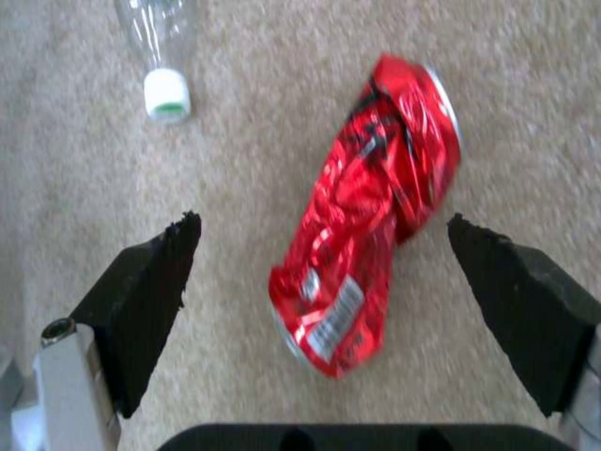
### What's the distance from my viewpoint to the spot at pixel (439, 220)?
16.5 centimeters

### does the camera sit more than 40 centimeters from the spot at pixel (257, 237)
No

### The spot at pixel (412, 327) vs the crushed red can at (370, 213): is the first one nearer the camera?
No

### Would you say the spot at pixel (354, 403) sits under 11 centimeters away from the camera?
No

### Depth of the spot at pixel (273, 339) from the viewer?
20.3 centimeters

### For this image, determine the depth of the spot at pixel (223, 205).
22.4 centimeters

